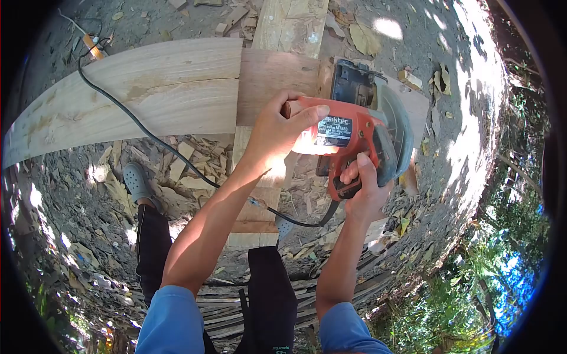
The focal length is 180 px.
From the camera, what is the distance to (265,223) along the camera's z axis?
639 mm

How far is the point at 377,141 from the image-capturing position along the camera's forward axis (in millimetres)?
225

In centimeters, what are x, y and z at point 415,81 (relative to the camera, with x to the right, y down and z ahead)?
(77.4, -53.9, 71.2)

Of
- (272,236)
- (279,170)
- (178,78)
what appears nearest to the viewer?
(178,78)

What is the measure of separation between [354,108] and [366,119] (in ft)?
0.113

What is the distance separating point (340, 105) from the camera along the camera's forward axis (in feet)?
0.842

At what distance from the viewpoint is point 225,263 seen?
938 millimetres

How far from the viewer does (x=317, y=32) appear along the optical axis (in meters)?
0.368

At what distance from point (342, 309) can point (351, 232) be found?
0.178m

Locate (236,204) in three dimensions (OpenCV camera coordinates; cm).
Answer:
(-6.0, 4.0, 24.3)

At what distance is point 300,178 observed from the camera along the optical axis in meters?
0.834

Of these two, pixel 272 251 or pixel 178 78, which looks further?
pixel 272 251

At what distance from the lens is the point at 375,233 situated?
3.145 ft

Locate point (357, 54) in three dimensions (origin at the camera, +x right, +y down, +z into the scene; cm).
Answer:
(37.1, -57.6, 66.5)

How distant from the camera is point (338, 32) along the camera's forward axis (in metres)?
0.569

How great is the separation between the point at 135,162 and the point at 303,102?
2.484ft

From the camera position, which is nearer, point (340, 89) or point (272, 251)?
point (340, 89)

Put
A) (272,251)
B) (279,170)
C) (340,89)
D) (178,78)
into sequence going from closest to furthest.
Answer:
(178,78), (340,89), (279,170), (272,251)

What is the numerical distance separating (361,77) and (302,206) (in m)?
0.699

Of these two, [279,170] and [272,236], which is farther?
[272,236]

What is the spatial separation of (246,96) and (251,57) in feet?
0.284

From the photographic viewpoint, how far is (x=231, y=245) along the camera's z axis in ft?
1.872

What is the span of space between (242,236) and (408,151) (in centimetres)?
53.0
